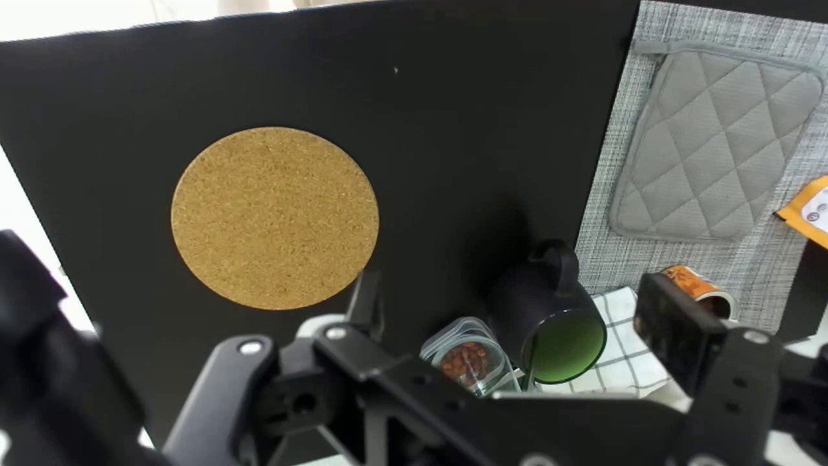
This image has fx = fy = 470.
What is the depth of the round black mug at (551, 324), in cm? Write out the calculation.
True span ≈ 12.4 cm
Edge pixels: (518, 264), (579, 375)
Span in the image = √((579 - 518)² + (375 - 264)²) = 127 px
Depth = focal length × true span / span in the image = 470 × 12.4 / 127 = 45.9 cm
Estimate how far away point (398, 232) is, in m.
0.482
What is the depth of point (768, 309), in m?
0.658
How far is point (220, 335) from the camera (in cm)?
49.0
